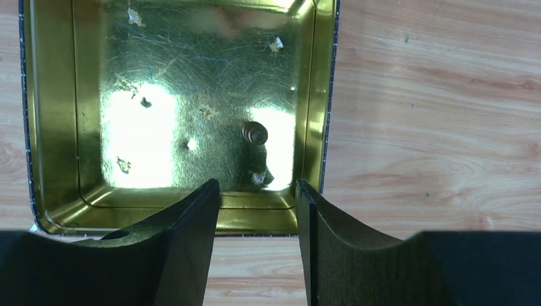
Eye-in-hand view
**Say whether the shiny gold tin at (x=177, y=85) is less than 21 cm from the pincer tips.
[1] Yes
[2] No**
[1]

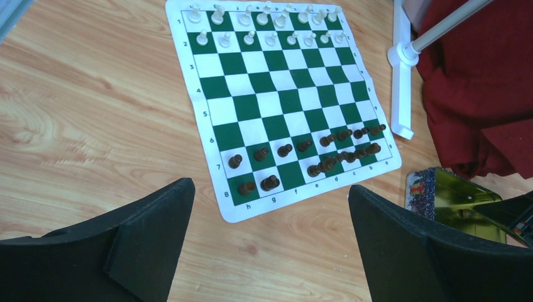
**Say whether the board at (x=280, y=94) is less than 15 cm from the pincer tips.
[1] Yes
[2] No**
[2]

